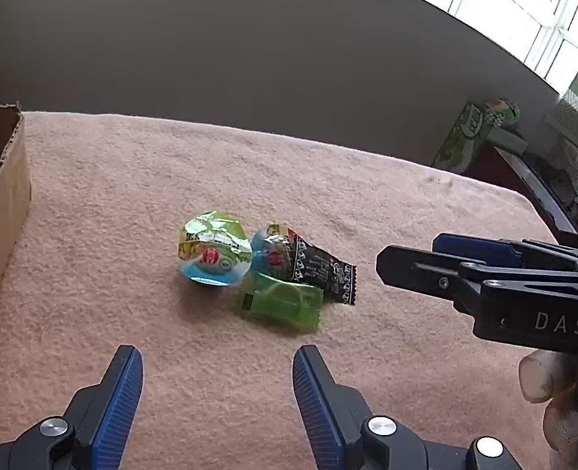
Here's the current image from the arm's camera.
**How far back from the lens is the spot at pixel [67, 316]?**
15.2 centimetres

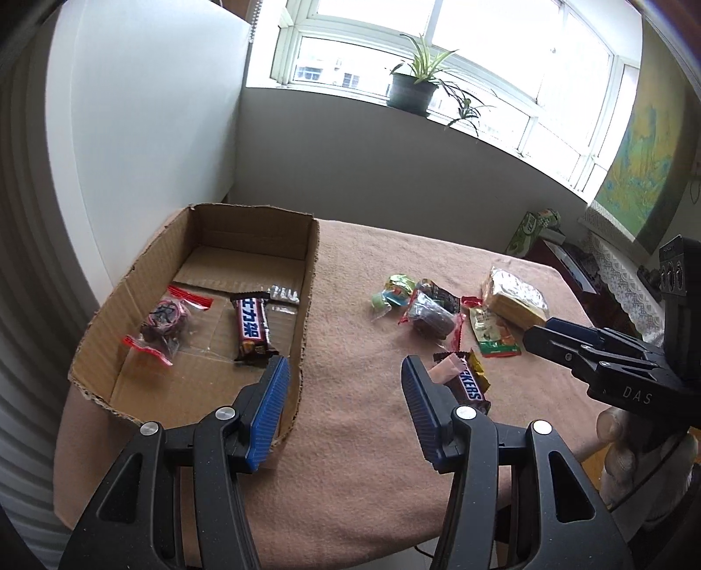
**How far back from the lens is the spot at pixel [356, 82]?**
114.3 centimetres

